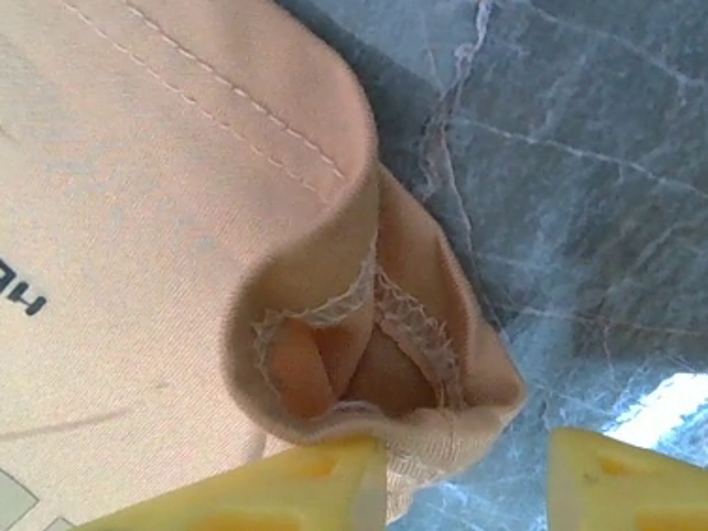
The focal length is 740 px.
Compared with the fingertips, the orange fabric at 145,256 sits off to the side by 1.9 in to the left.
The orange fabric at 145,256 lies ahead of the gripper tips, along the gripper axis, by 1.1 in.
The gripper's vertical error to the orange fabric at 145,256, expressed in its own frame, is 0.5 in up.
